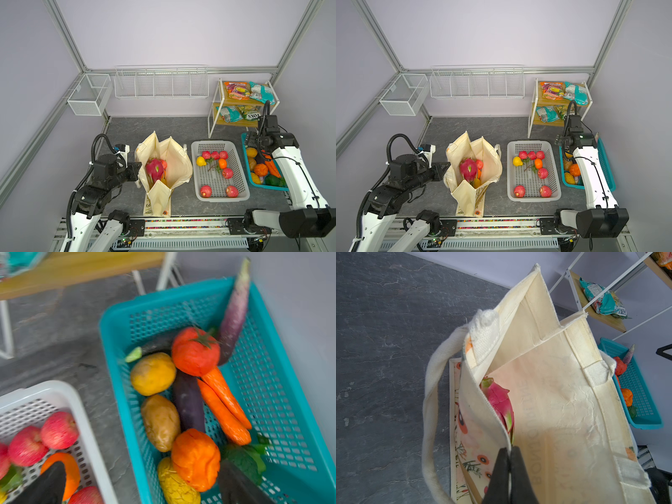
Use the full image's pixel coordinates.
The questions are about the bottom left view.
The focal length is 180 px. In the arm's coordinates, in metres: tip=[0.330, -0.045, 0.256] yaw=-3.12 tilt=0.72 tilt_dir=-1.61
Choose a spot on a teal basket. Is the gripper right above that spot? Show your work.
Teal basket: pixel (314, 491)
Going straight down, the gripper lands at: (134, 439)
Offset right in the image ≈ 0.261 m
Offset up in the image ≈ -0.075 m
Image right, in the arm's axes = (cos(yaw), sin(yaw)) = (cos(-3.12), sin(-3.12)) = (-1.000, -0.022)
Image up, in the arm's axes = (-sin(yaw), cos(yaw)) = (0.022, -1.000)
Move = offset right × image right + offset up × image up = 0.261 × (-1.000, -0.022) + (-0.075) × (0.022, -1.000) = (-0.263, 0.069) m
Goal = tip + move = (0.330, -0.045) + (-0.263, 0.069) = (0.067, 0.024) m
Distance to move = √((-0.263)² + 0.069²) = 0.272 m
Lined up (within 0.02 m)? 0.272 ≥ 0.02, so no
